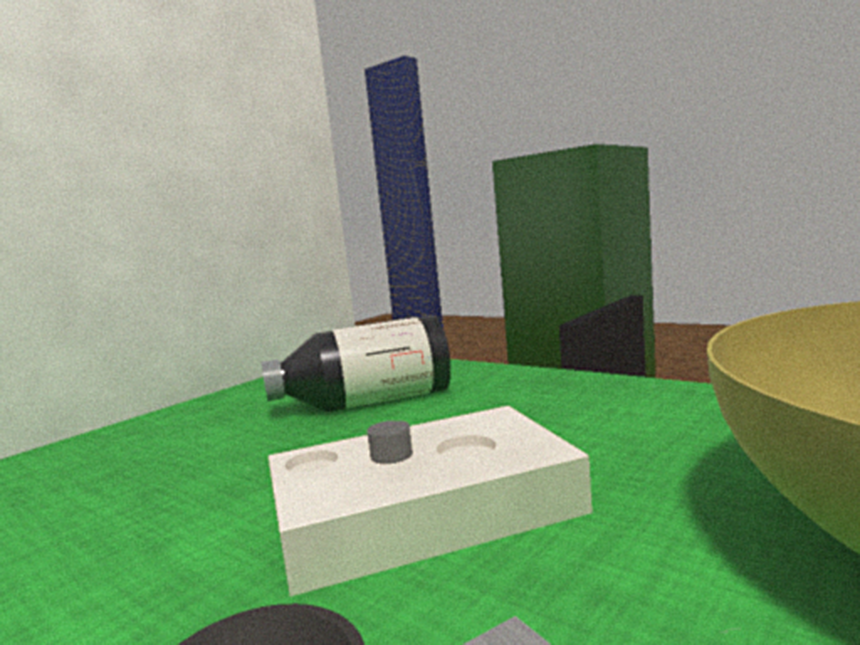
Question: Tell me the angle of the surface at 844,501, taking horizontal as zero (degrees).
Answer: 64 degrees

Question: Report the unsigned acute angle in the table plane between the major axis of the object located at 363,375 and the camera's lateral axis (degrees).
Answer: 17 degrees

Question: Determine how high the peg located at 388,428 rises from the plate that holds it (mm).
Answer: 14 mm

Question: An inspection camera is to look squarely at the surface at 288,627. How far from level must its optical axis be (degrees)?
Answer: 40 degrees

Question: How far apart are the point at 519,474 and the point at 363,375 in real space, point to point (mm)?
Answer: 202 mm

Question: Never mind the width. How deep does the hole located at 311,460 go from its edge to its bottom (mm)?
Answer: 6 mm

